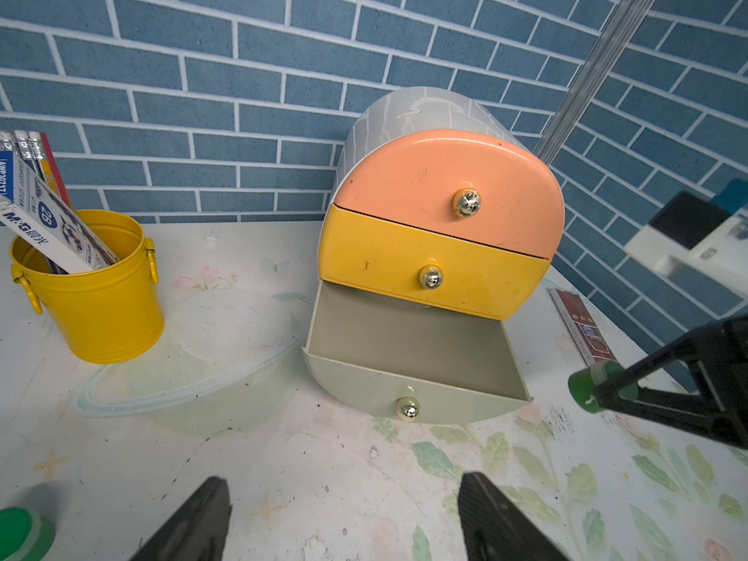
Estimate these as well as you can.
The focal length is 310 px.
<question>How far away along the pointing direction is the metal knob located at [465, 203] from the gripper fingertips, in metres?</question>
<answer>I'd say 0.189 metres.</answer>
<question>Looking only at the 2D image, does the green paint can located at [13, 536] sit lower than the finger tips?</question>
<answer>Yes.</answer>
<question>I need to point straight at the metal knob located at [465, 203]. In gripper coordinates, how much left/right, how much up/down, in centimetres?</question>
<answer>Move 9.5 centimetres right and 4.0 centimetres up.</answer>
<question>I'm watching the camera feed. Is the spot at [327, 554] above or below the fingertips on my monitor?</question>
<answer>The spot at [327, 554] appears below the fingertips in the 2D image.</answer>
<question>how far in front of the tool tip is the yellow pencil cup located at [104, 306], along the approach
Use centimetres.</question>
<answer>Roughly 18.9 centimetres.</answer>
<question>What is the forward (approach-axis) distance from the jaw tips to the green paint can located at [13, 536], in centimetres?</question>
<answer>About 5.6 centimetres, forward only.</answer>
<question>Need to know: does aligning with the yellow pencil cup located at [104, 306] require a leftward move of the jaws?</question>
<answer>yes</answer>
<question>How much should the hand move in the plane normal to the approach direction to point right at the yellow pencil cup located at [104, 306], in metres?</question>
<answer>It's 0.217 metres left and 0.045 metres down.</answer>
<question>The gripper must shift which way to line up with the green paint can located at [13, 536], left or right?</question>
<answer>The green paint can located at [13, 536]? left.</answer>
